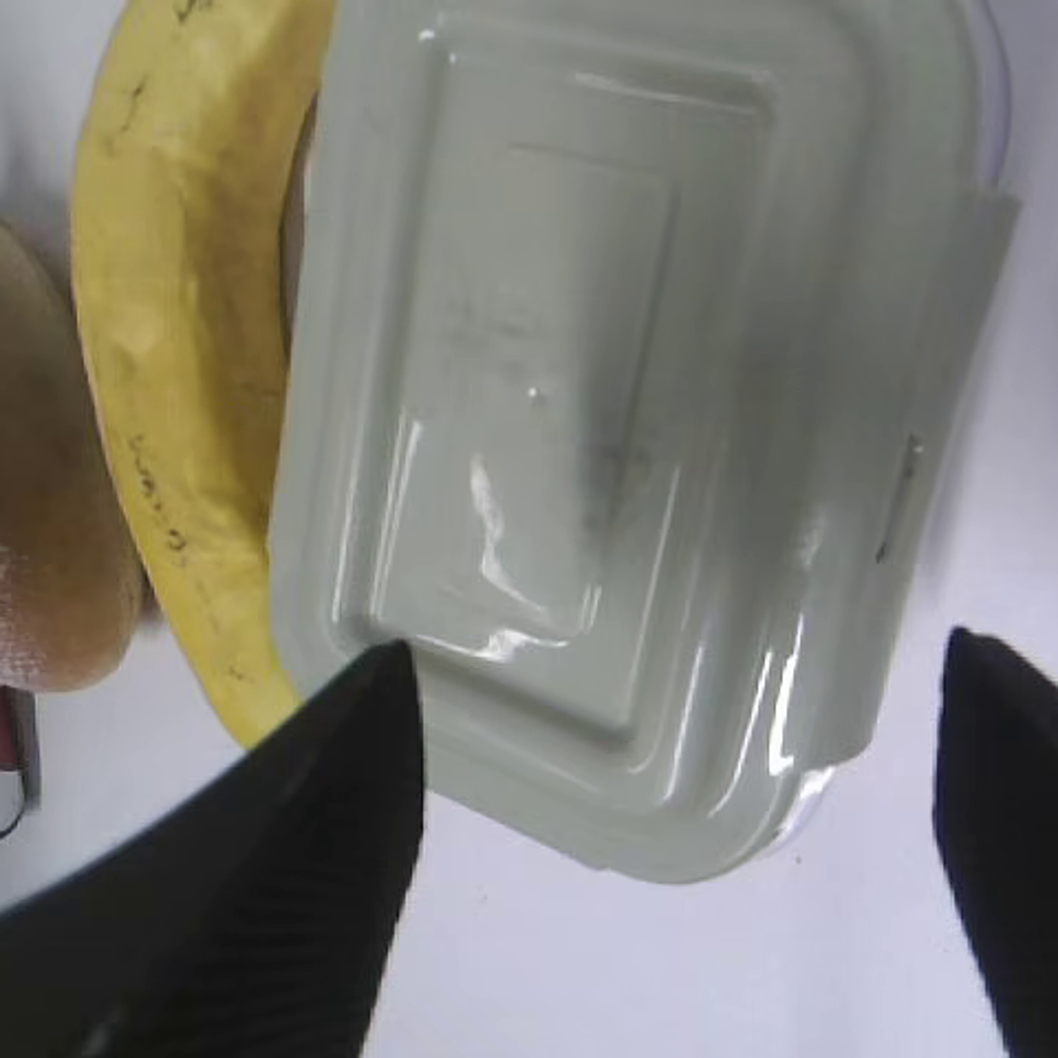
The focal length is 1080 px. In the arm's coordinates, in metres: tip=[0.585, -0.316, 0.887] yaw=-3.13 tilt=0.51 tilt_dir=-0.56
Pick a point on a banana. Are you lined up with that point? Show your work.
Banana: pixel (208, 82)
Spot straight below the gripper: (769, 638)
Offset right in the picture ≈ -0.126 m
Offset up in the picture ≈ 0.088 m
Picture right, in the arm's axes = (cos(yaw), sin(yaw)) = (cos(-3.13), sin(-3.13)) = (-1.000, -0.012)
Picture up, in the arm's axes = (-sin(yaw), cos(yaw)) = (0.012, -1.000)
Move = offset right * picture right + offset up * picture up = -0.126 * (-1.000, -0.012) + 0.088 * (0.012, -1.000) = (0.127, -0.086) m
Goal = tip + move = (0.585, -0.316) + (0.127, -0.086) = (0.712, -0.402) m
Length of the move = sqrt(0.127^2 + (-0.086)^2) = 0.153 m
Lined up (within 0.02 m)? 0.153 >= 0.02, so no
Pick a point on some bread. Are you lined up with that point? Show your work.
Bread: pixel (56, 560)
Spot straight below the gripper: (769, 638)
Offset right in the picture ≈ -0.177 m
Offset up in the picture ≈ -0.011 m (as if seen from straight overhead; perspective puts the point's pixel above the landing spot)
Picture right, in the arm's axes = (cos(yaw), sin(yaw)) = (cos(-3.13), sin(-3.13)) = (-1.000, -0.012)
Picture up, in the arm's axes = (-sin(yaw), cos(yaw)) = (0.012, -1.000)
Move = offset right * picture right + offset up * picture up = -0.177 * (-1.000, -0.012) + (-0.011) * (0.012, -1.000) = (0.177, 0.013) m
Goal = tip + move = (0.585, -0.316) + (0.177, 0.013) = (0.762, -0.303) m
Length of the move = sqrt(0.177^2 + 0.013^2) = 0.177 m
Lined up (within 0.02 m)? 0.177 >= 0.02, so no
